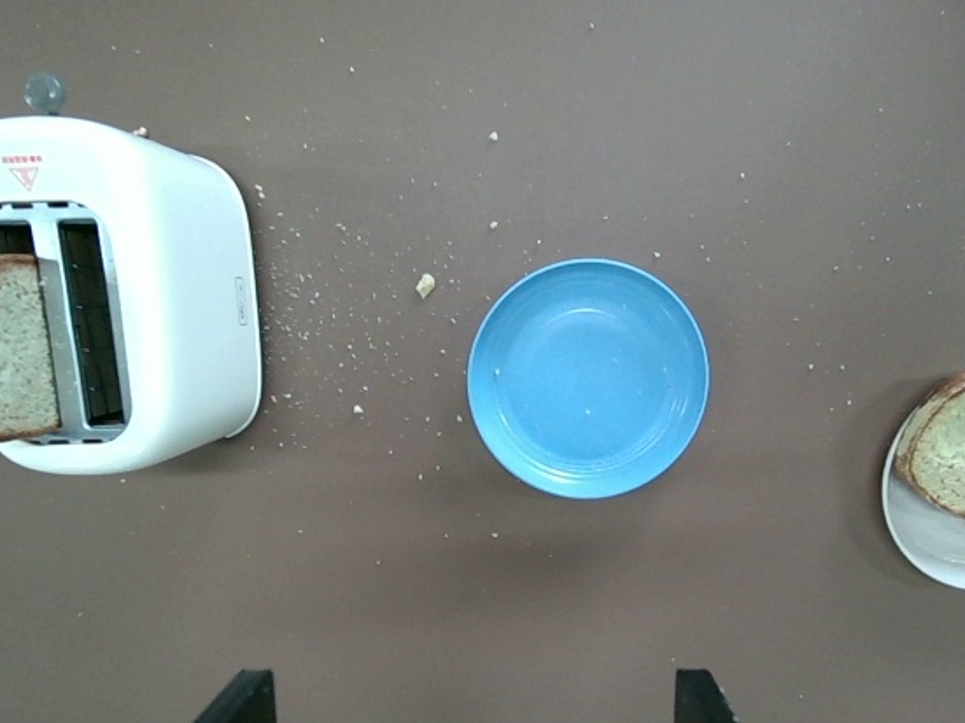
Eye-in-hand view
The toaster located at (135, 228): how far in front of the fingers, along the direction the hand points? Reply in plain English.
Along the gripper's pointing direction, the toaster located at (135, 228) lies ahead of the fingertips by 10.3 in.
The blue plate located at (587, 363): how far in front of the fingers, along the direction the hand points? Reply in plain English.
Along the gripper's pointing direction, the blue plate located at (587, 363) lies ahead of the fingertips by 16.4 in.
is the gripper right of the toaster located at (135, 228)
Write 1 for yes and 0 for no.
1
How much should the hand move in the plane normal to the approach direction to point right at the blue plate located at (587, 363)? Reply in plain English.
The in-plane displacement from the gripper axis to the blue plate located at (587, 363) amounts to 2.6 in right and 3.2 in up.
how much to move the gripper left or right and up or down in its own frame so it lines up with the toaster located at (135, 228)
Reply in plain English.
In the gripper's frame, pointing the fingers straight at the toaster located at (135, 228) calls for a shift of 8.9 in left and 6.4 in up.
